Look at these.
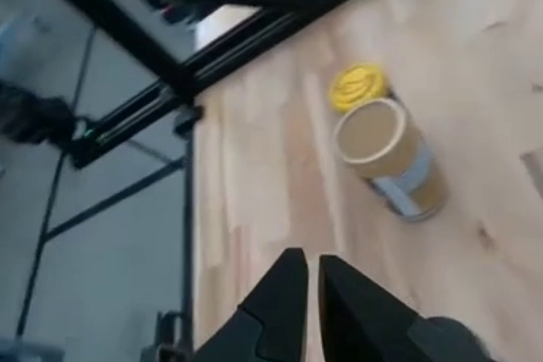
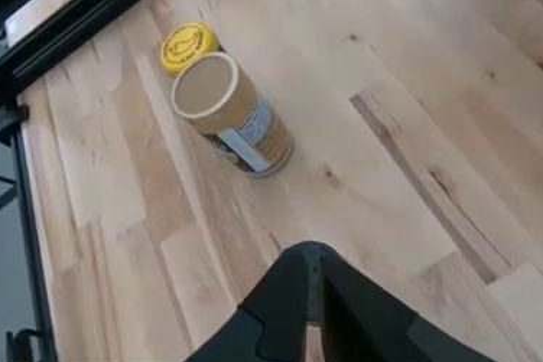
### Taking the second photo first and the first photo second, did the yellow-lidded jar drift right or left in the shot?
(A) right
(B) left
(A)

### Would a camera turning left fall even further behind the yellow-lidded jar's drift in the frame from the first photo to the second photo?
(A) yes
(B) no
(B)

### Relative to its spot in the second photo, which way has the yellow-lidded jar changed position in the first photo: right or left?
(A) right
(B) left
(A)

